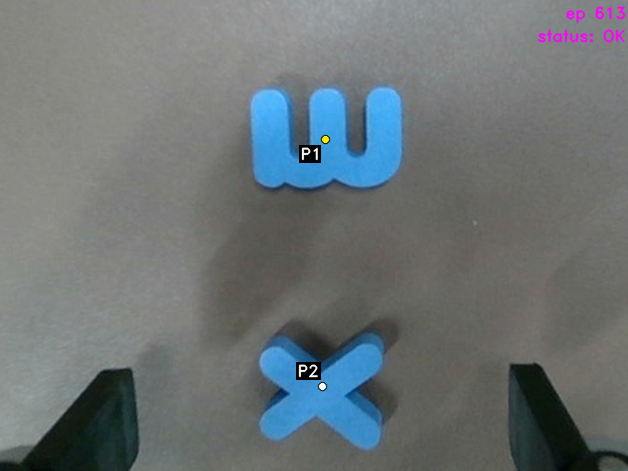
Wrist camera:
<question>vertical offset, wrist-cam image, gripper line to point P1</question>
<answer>6.2cm up</answer>
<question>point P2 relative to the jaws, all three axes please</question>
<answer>0.0cm to the left, then 0.1cm down, then 0.4cm back</answer>
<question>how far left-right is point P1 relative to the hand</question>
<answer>0.1cm to the right</answer>
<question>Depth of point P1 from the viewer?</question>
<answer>15.3cm</answer>
